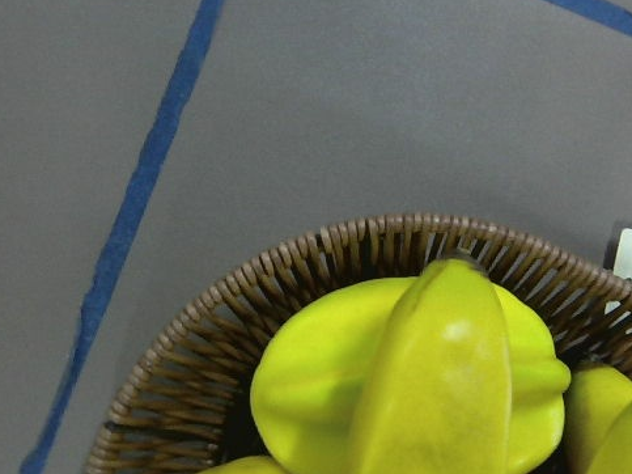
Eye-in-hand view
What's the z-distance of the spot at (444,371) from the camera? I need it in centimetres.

Maybe 14.3 cm.

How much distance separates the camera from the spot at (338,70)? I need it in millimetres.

Roughly 248 mm.

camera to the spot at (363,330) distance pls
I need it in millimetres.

It's 188 mm away.

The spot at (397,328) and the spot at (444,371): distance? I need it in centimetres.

Straight line: 1.6 cm.

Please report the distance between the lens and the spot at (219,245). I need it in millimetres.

The depth is 244 mm.

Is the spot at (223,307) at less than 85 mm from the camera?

No.

